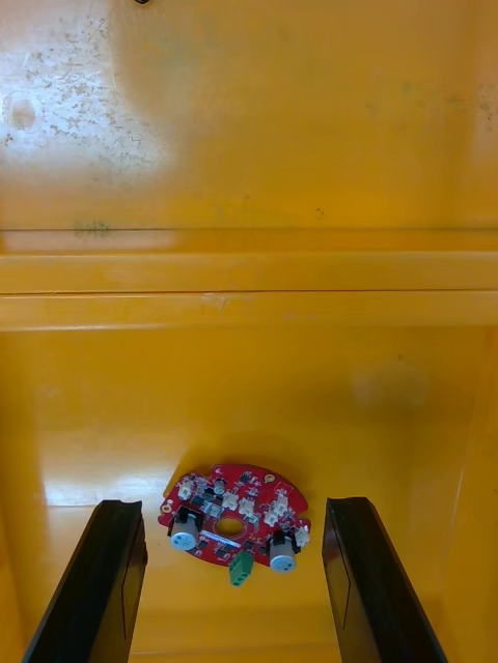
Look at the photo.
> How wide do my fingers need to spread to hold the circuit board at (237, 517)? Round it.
3in
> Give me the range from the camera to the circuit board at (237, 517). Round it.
10in
